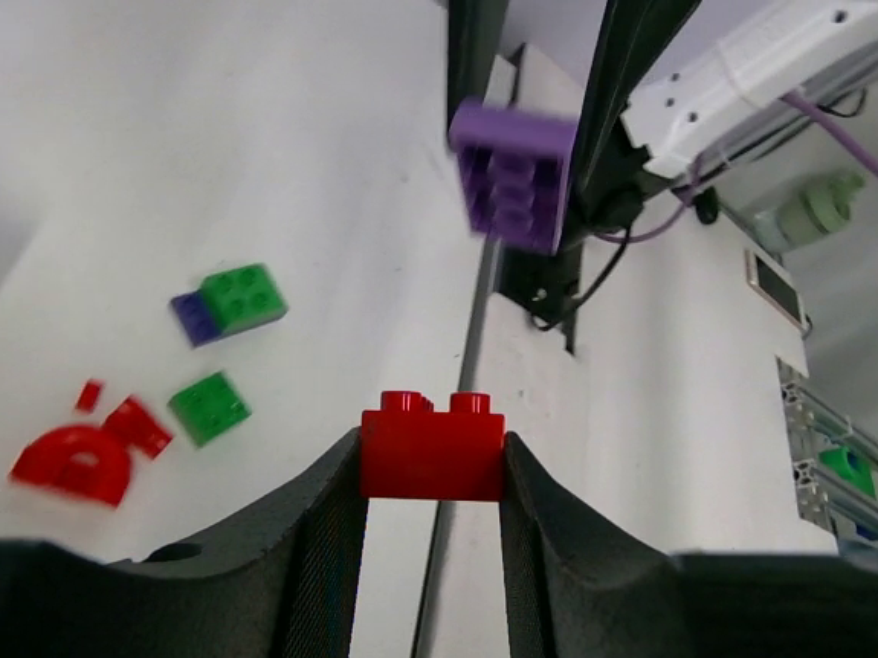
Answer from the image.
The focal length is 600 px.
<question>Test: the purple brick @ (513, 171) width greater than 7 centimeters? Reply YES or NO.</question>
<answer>NO</answer>
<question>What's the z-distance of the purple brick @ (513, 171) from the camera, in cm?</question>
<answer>Roughly 16.1 centimeters</answer>
